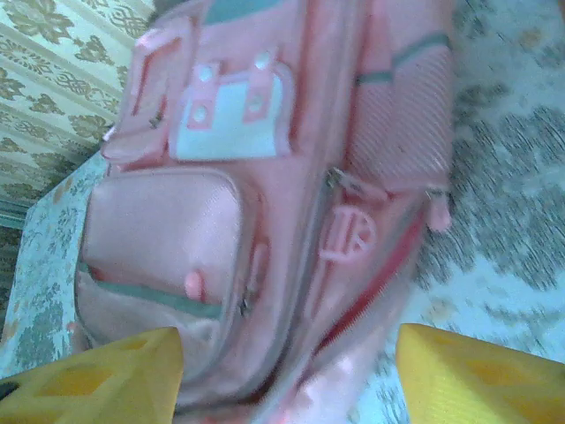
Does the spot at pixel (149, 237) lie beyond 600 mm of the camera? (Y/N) N
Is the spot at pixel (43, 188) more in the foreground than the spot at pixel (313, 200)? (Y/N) N
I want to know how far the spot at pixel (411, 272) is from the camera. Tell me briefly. About 218 mm.
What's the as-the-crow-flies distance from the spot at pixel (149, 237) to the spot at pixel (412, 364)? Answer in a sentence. I get 244 mm.
